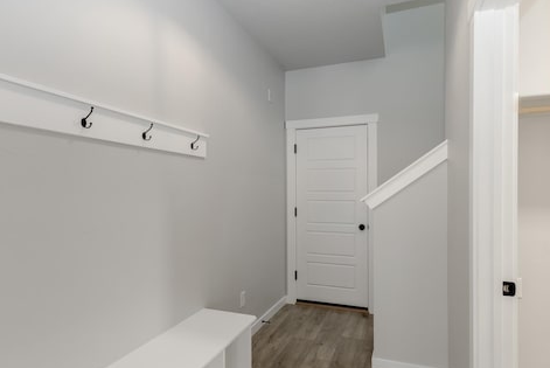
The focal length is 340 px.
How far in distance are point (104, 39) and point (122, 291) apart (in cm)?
115

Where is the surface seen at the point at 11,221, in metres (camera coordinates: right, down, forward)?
(-0.90, 0.13, 1.12)

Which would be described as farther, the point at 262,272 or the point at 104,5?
the point at 262,272

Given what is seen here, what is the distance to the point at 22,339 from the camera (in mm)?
1135

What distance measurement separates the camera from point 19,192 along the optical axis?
3.79ft

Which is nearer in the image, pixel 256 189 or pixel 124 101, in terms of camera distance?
pixel 124 101

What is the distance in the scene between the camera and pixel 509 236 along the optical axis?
142 centimetres

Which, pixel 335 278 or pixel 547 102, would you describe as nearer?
pixel 547 102

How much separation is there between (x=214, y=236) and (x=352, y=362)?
1.38 metres

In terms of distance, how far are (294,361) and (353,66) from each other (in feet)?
9.63

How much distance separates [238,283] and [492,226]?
1857 mm

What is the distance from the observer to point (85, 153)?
142cm

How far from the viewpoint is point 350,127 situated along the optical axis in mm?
3772

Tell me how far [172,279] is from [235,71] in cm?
172

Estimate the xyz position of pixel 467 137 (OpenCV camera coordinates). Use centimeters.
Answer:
(89, -21, 166)

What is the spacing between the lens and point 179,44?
209cm

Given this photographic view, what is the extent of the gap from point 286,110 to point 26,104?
3.04 m

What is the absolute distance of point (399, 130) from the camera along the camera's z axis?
11.8 ft

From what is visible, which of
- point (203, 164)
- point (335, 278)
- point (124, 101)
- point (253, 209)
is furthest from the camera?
point (335, 278)

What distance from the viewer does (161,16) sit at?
193 centimetres

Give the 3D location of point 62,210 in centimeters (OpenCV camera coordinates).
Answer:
(-84, 11, 131)

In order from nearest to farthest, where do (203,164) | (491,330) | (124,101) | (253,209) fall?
(491,330) → (124,101) → (203,164) → (253,209)

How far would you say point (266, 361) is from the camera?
8.11 ft
